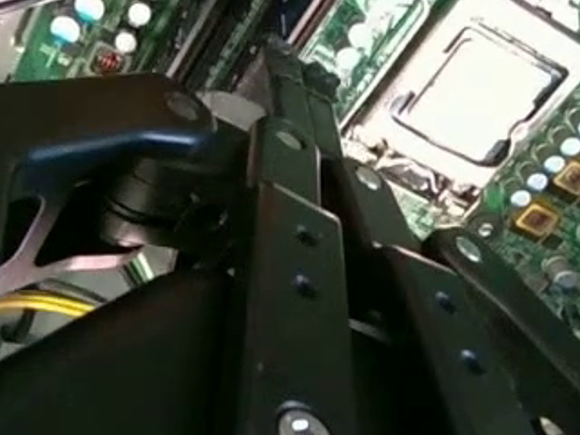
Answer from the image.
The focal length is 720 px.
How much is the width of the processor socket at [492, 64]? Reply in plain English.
About 5.6 cm, judging by the image.
